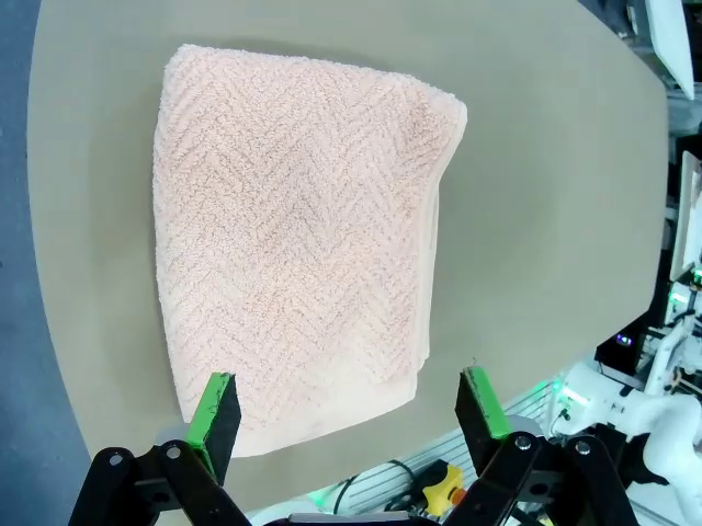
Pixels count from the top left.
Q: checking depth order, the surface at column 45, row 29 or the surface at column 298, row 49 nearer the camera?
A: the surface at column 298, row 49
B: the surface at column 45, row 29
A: B
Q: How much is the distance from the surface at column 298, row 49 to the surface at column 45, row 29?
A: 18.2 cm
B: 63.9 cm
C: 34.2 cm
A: A
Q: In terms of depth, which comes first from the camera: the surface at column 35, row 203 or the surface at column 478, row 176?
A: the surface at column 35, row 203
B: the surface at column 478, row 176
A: A
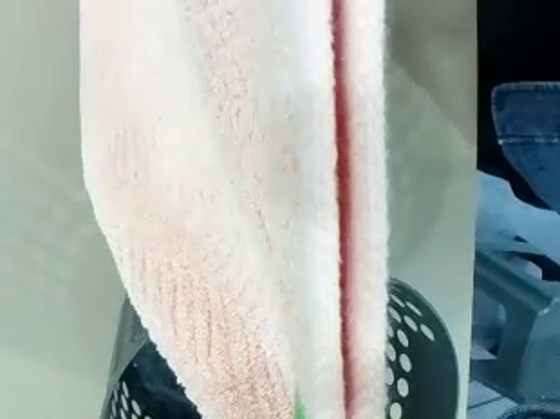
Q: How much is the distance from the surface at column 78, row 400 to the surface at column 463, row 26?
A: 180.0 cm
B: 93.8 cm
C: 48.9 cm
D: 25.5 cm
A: C
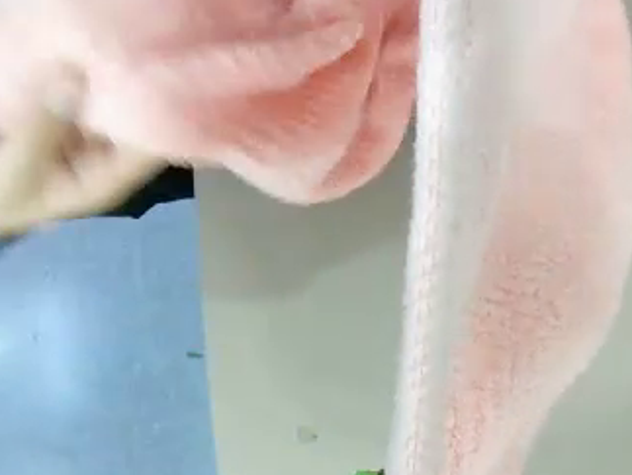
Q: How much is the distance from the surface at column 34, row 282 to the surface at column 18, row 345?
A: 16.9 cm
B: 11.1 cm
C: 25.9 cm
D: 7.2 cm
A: C
